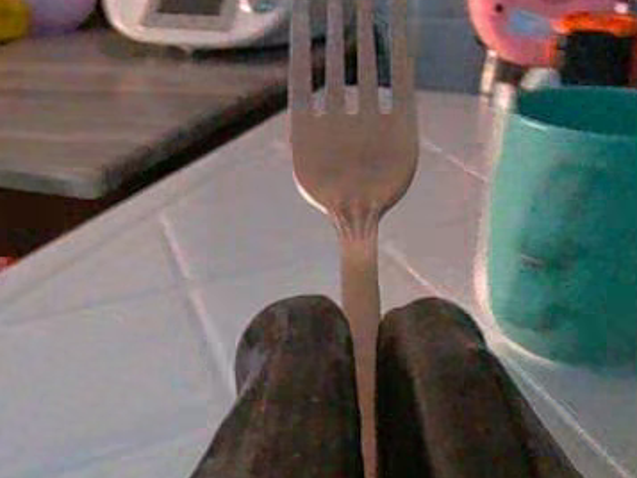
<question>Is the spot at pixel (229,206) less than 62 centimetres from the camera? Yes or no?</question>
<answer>Yes</answer>
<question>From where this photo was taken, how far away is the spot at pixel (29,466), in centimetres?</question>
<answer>21.7 centimetres</answer>
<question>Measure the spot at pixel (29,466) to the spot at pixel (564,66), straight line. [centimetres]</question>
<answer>48.7 centimetres</answer>
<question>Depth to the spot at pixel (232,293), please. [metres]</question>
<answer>0.327 metres</answer>
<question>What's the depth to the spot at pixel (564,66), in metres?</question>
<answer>0.565 metres</answer>
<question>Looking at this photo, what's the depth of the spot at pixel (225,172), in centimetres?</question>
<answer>49.5 centimetres</answer>
